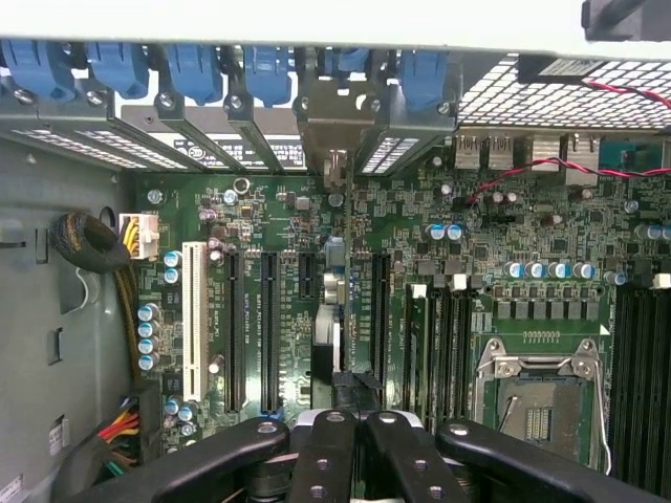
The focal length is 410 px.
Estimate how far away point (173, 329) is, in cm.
22.9
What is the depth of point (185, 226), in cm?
22.8
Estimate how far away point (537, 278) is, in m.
0.236
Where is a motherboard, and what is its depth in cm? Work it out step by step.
Location: (472, 304)
Opposite edges: (140, 293), (616, 313)
Span in pixels = sqrt((616 - 140)**2 + (313 - 293)**2) = 476 px
Real span ~ 27.3 cm
Distance = focal length * real span / span in pixels = 410 * 27.3 / 476 = 23.5 cm
